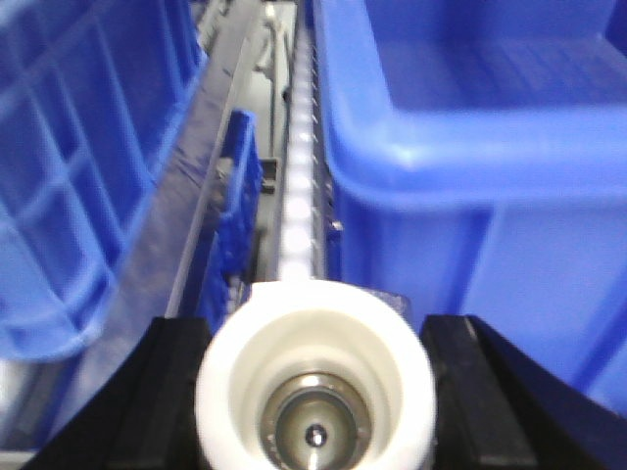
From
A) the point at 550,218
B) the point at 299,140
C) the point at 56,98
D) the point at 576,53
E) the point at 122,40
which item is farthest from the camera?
the point at 576,53

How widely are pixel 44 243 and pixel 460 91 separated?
40.6 centimetres

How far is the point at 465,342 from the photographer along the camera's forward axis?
0.097 meters

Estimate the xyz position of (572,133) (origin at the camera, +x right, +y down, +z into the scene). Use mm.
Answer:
(72, -24, 136)

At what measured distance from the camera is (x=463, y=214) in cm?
15.8

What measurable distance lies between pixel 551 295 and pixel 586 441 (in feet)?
0.441

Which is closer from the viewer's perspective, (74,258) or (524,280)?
(524,280)

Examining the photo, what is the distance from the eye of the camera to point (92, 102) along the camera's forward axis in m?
0.264

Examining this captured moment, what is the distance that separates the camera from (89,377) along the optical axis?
257mm

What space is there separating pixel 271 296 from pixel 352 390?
25 millimetres

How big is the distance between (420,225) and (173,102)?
0.334m

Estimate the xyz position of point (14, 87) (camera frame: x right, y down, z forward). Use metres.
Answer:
(-0.118, -0.052, 0.195)

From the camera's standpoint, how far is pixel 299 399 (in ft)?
0.319

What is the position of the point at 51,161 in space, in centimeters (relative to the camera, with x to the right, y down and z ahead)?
(-12.1, -2.7, 22.8)

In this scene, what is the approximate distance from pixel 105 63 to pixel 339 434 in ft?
0.857

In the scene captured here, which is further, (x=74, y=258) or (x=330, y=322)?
(x=74, y=258)

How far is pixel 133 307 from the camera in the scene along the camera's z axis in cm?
28.5

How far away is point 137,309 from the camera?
0.931ft

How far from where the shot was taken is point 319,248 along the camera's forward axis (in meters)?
0.320

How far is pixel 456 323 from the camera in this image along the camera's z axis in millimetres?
103

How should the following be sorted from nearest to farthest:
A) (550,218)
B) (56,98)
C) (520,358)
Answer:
1. (520,358)
2. (550,218)
3. (56,98)

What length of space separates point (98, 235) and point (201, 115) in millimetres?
189

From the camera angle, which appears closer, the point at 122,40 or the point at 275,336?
the point at 275,336
